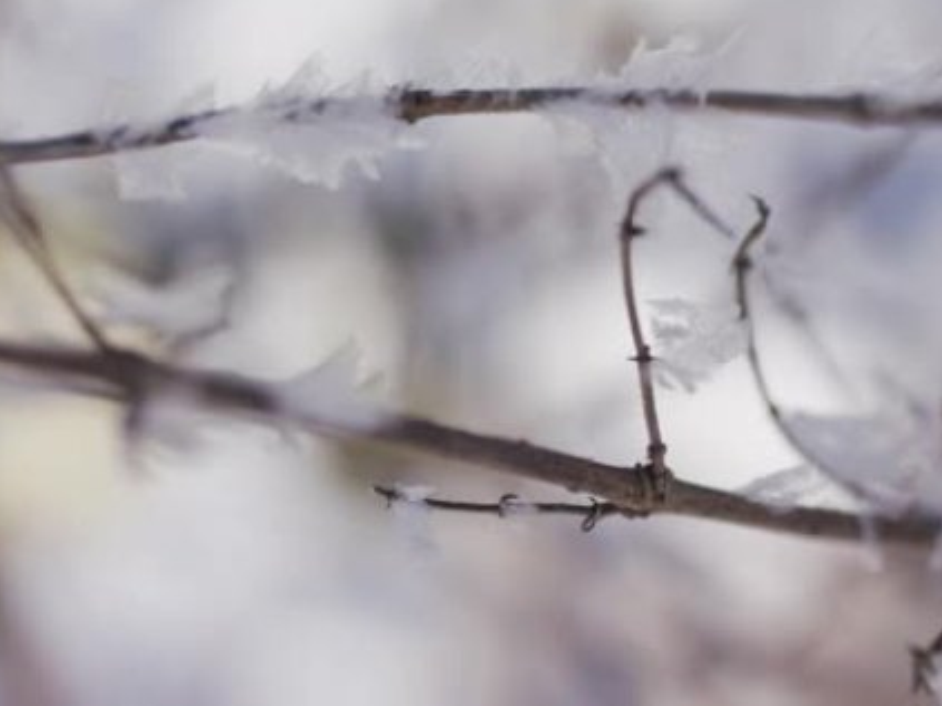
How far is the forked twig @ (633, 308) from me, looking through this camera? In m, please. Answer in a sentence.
That's 0.241 m.
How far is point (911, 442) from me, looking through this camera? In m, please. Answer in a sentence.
That's 0.279 m.
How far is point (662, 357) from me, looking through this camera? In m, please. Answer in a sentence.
That's 0.250 m.
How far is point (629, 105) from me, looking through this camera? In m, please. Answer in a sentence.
That's 0.239 m.
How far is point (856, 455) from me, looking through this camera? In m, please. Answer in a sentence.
That's 0.275 m.
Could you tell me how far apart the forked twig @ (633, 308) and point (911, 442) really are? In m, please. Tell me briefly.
approx 0.051 m
